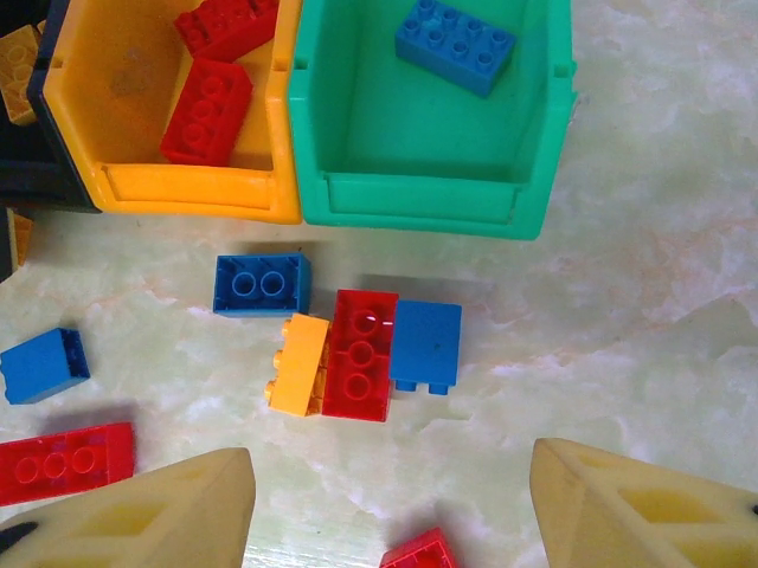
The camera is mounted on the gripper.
the green bin at <415, 195> lateral offset from jaws - Right 1.4 cm
end effector lateral offset to the red brick at <360, 354> - Left 1.3 cm
end effector move to the orange bin at <178, 189> (L/R, U/D, F/B) - Left 11.1 cm; up 1.6 cm; forward 17.4 cm
the red brick at <360, 354> forward offset from fingertips along the gripper's pointing direction - 12.9 cm
the yellow brick at <297, 363> horizontal side vs hand - Left
the blue brick at <425, 344> depth - 22.0 cm
the blue brick at <425, 344> left-right relation to gripper - Right
